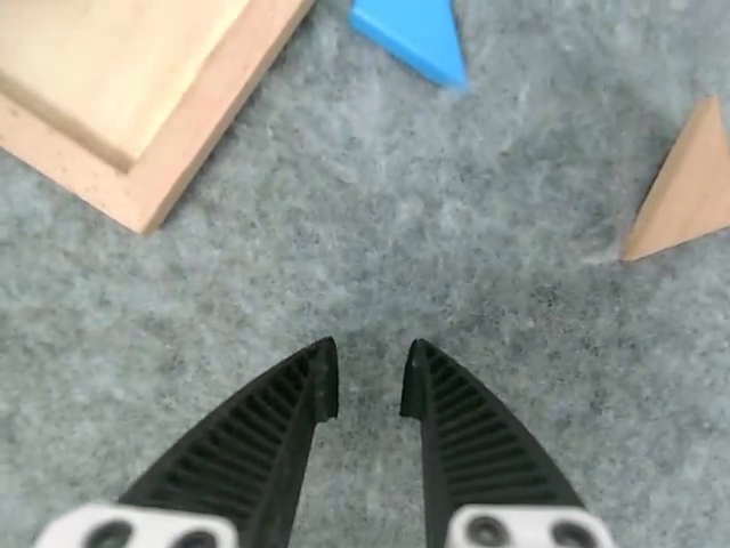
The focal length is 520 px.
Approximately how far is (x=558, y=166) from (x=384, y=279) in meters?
0.057

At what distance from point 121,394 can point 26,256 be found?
0.040 metres

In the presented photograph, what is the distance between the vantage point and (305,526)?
0.138 m

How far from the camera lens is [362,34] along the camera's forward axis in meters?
0.134

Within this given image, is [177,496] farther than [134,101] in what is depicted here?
No

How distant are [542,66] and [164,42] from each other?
9.7 cm

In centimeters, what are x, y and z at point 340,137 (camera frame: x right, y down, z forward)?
(-0.5, -3.4, 13.4)

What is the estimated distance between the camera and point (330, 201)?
0.135 m

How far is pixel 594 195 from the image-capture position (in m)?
0.145

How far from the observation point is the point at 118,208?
122 millimetres

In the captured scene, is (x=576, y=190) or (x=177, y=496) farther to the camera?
(x=576, y=190)

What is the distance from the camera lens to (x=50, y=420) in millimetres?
128

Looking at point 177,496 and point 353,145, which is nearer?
point 177,496

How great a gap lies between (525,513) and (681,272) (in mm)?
106

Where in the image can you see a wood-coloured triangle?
(684, 190)

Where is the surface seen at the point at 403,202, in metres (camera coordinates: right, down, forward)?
(0.012, -0.017, 0.138)

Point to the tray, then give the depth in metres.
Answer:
[170, 147], 0.122 metres

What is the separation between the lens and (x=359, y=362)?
0.453 feet

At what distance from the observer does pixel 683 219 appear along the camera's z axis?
0.458 feet
